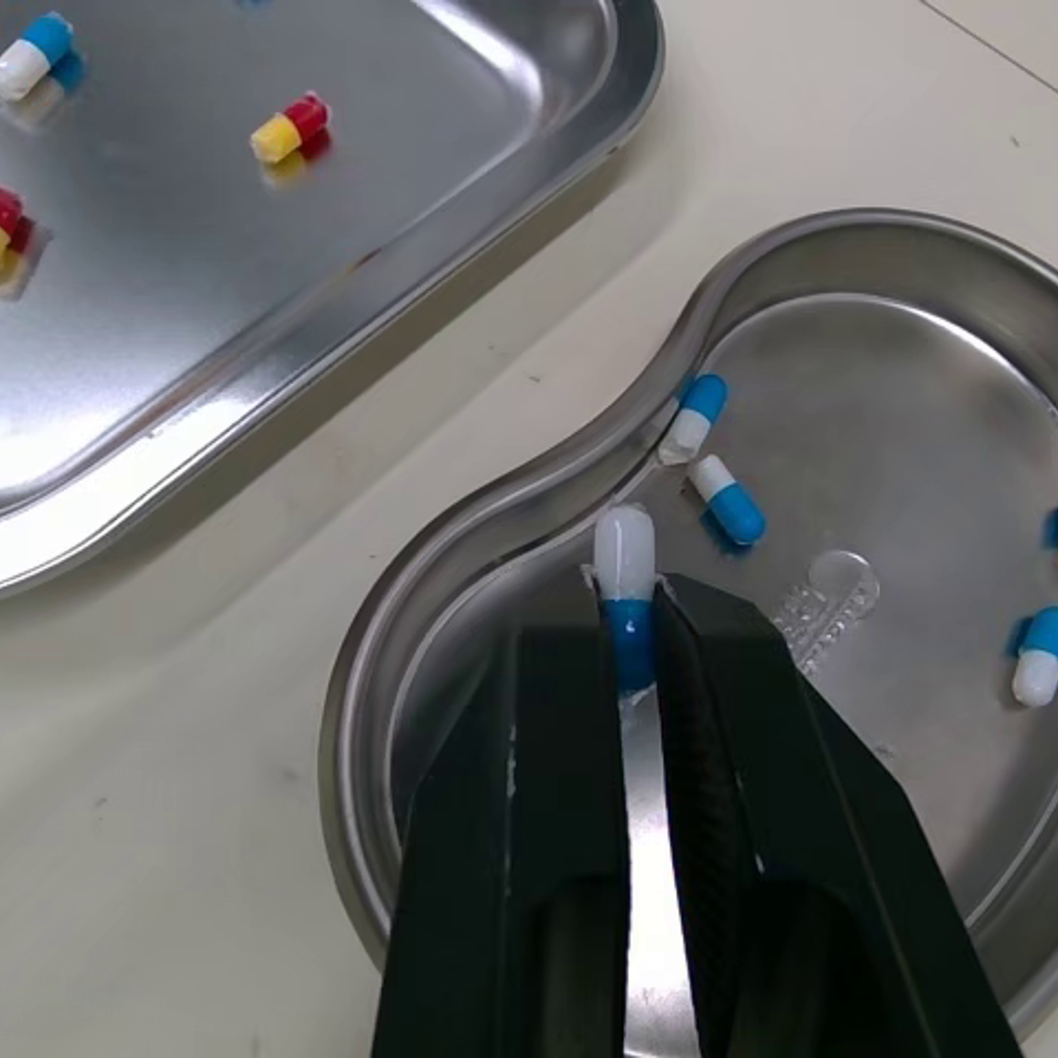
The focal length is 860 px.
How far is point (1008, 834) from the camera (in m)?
0.15
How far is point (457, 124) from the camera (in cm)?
20.6
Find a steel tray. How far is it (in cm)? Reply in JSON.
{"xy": [201, 281], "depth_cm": 18.3}
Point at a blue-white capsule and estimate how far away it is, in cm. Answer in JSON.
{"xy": [702, 402], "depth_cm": 17.0}
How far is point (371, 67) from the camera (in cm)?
21.0
